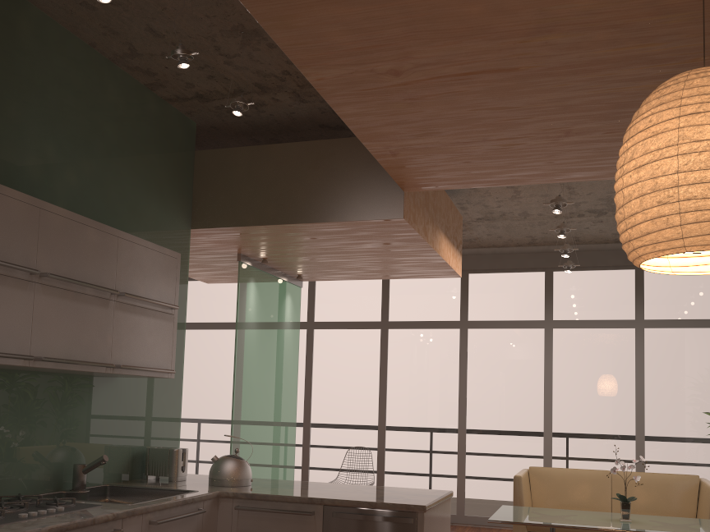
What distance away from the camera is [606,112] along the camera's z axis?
3.43 metres

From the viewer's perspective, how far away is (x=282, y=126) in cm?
539

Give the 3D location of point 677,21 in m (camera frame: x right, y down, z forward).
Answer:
(1.14, -0.86, 2.66)

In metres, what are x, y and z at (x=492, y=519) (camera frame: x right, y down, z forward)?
(1.06, 1.95, 5.40)

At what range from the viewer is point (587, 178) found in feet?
14.3

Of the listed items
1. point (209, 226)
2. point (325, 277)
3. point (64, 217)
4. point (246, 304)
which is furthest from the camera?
point (325, 277)

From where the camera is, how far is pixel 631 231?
5.56 feet

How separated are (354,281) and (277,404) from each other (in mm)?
3190

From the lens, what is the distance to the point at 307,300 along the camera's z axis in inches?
380

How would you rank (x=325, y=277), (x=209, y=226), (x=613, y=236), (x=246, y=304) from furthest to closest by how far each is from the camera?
(x=613, y=236) → (x=325, y=277) → (x=246, y=304) → (x=209, y=226)

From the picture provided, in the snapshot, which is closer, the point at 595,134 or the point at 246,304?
the point at 595,134

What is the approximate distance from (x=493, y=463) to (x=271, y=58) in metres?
5.84

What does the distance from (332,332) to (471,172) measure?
539 cm

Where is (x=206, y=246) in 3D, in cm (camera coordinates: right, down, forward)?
(-117, -15, 579)

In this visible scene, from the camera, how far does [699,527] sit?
17.3 feet

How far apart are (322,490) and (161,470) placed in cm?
105

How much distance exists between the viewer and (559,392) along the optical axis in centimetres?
841

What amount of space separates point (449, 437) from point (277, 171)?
484cm

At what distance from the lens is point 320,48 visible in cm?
294

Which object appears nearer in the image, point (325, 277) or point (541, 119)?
point (541, 119)

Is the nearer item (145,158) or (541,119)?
(541,119)

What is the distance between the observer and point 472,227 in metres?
8.07

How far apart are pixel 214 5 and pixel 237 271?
10.8 feet
